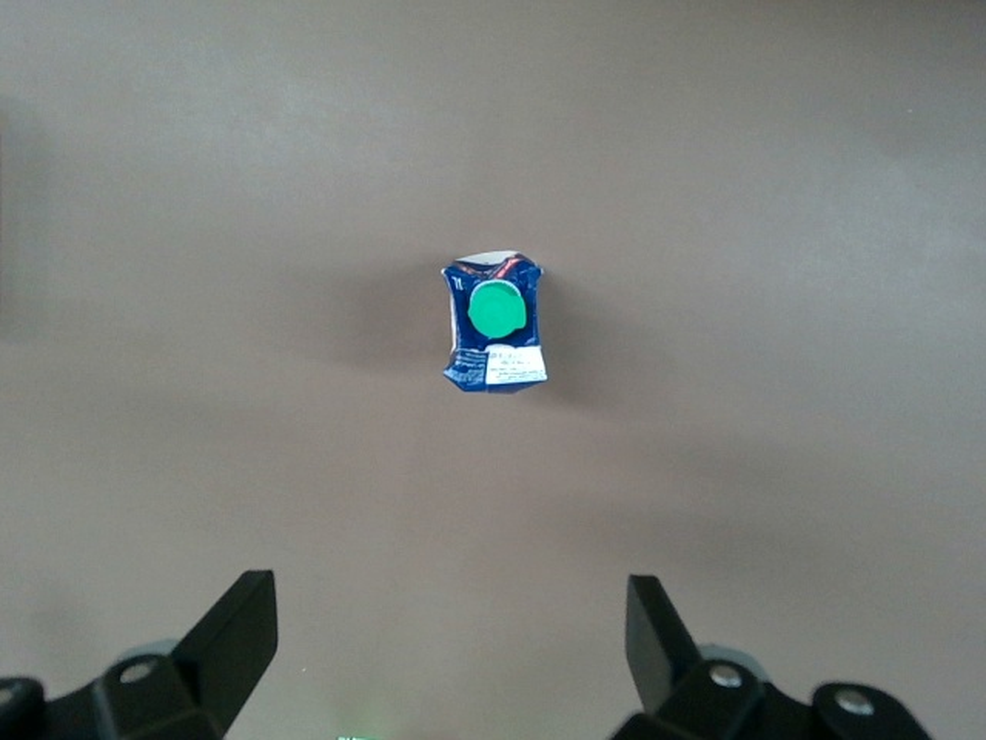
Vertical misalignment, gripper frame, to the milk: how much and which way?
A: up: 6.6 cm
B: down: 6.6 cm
A
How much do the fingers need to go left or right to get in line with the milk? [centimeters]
right: 1.3 cm
